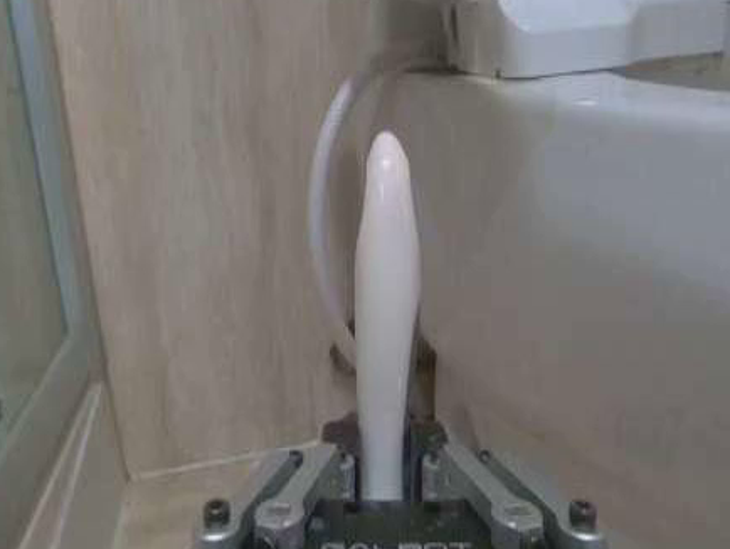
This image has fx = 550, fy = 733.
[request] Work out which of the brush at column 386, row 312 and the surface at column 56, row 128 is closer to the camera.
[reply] The brush at column 386, row 312, it seems.
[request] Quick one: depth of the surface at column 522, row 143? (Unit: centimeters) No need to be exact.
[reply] Roughly 30 cm.
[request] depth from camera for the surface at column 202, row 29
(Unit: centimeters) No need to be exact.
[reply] I'd say 69 cm.
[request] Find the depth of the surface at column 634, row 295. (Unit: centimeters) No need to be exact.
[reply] 25 cm or so.
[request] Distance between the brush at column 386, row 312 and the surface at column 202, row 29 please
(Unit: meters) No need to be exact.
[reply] Approximately 0.61 m.
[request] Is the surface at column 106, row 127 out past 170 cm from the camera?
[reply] No
